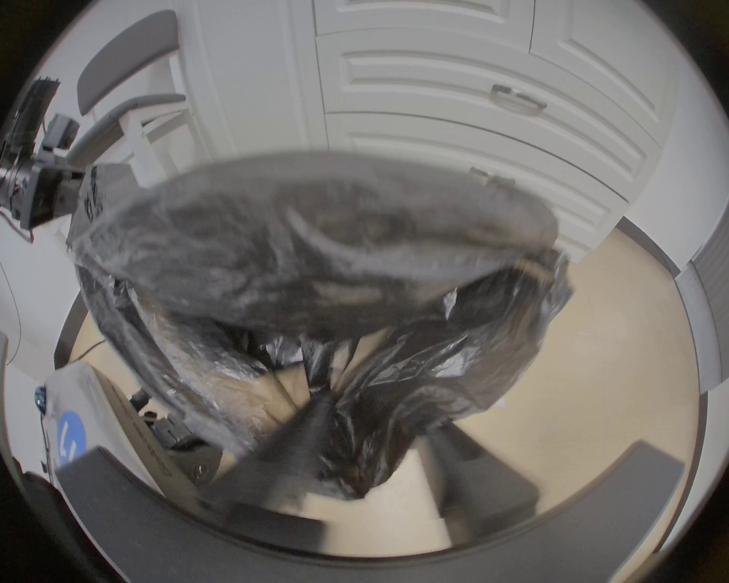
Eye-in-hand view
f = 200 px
Please tell me the depth of point (295,116) as seen from the camera.
The depth is 0.370 m.
Which one is closer to the lens, point (287,117) or point (234,140), in this image?
Point (287,117) is nearer.
Is the gap between the camera and point (244,126) smaller than 0.2 m? True or false?
false
Tell me the distance between the camera and point (394,130).
Maybe 0.355 m.
Checking: how far is point (264,139) from my camera right now?
I'd say 0.440 m.
